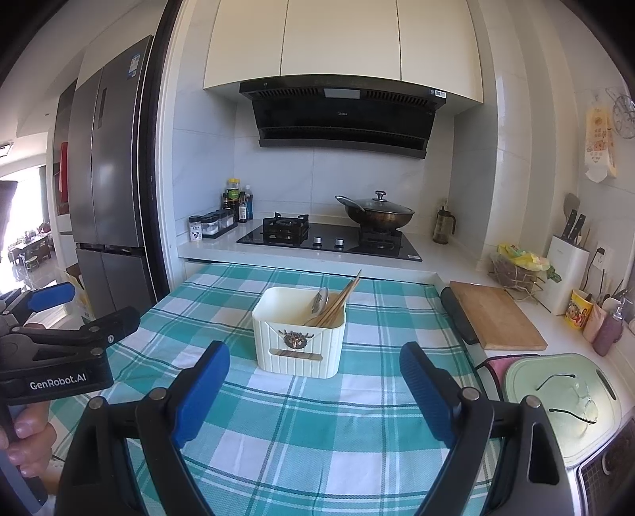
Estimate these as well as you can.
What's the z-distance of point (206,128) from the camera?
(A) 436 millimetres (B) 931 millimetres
B
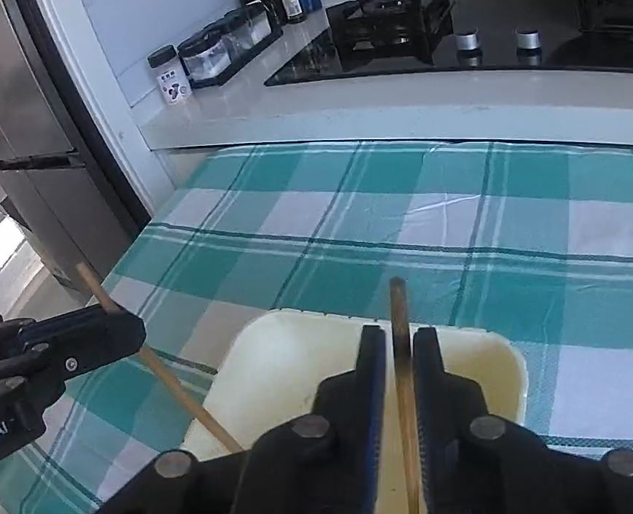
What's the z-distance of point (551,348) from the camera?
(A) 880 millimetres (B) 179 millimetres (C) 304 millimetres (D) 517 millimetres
C
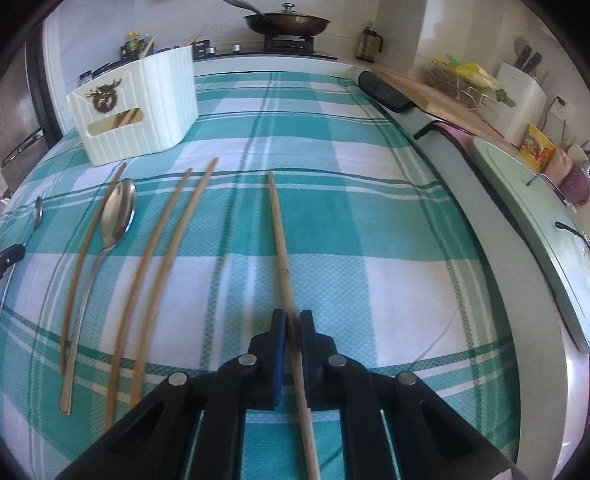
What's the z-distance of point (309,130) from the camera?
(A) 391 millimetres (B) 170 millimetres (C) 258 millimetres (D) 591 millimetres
C
